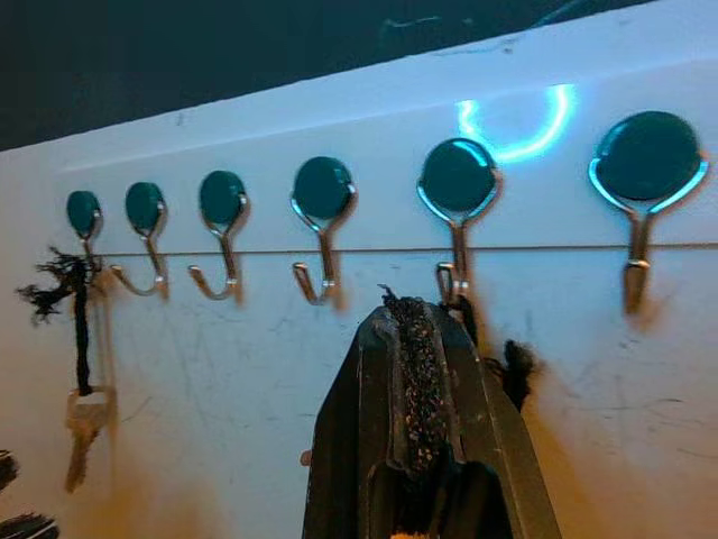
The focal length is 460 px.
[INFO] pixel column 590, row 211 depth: 106mm
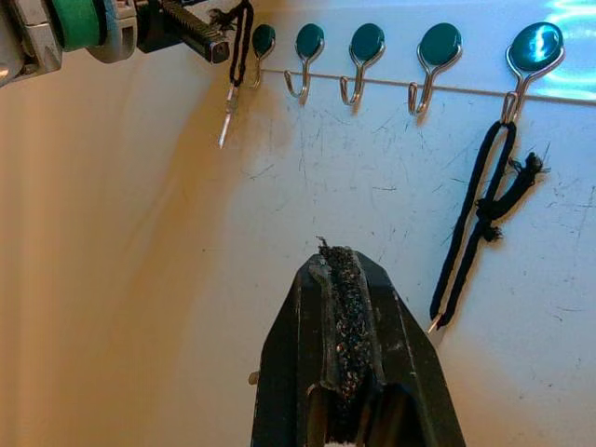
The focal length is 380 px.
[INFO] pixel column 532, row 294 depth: 153mm
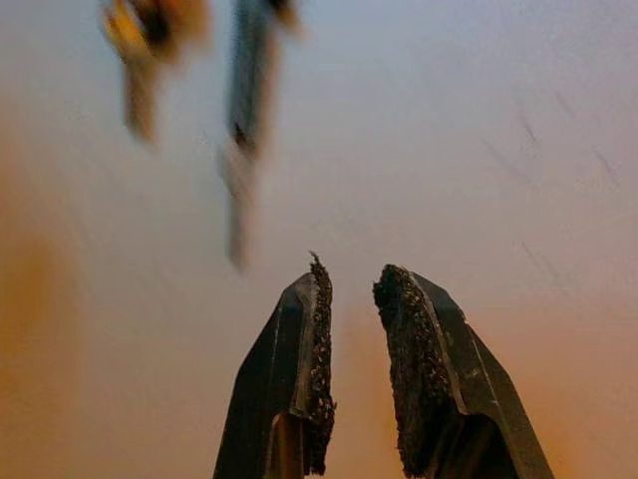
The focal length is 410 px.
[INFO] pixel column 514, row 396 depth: 69mm
